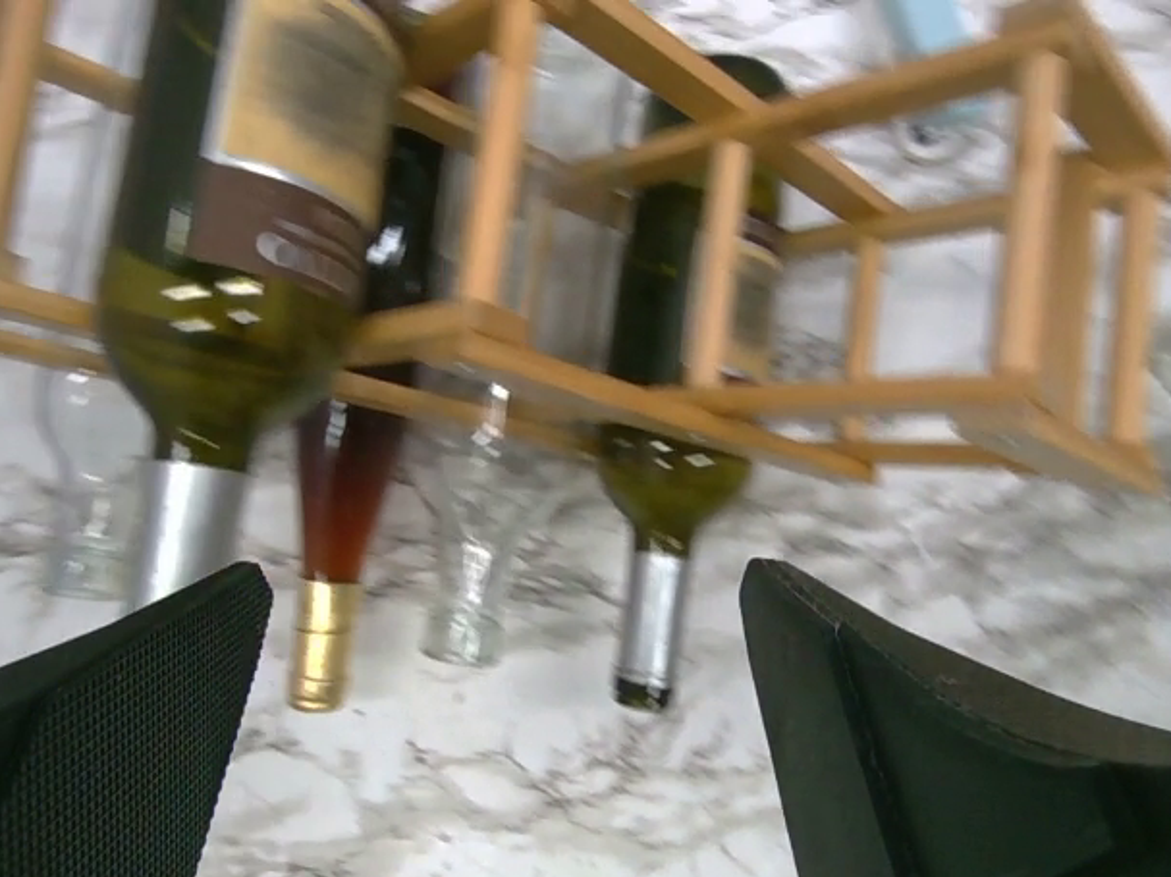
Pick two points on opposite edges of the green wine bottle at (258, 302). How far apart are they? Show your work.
Actual size ≈ 6.8 cm
Opposite edges: (103, 271), (353, 321)
Apparent size = sqrt((353 - 103)^2 + (321 - 271)^2) = 255 px
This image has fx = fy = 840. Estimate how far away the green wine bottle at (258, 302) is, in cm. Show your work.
Depth = focal length * actual size / apparent size = 840 * 6.8 / 255 = 22.4 cm
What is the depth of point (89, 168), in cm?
48.9
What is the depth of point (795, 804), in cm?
12.4
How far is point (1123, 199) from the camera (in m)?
0.306
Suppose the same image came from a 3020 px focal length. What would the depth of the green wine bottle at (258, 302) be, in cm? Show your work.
Depth = focal length * actual size / apparent size = 3020 * 6.8 / 255 = 80.5 cm
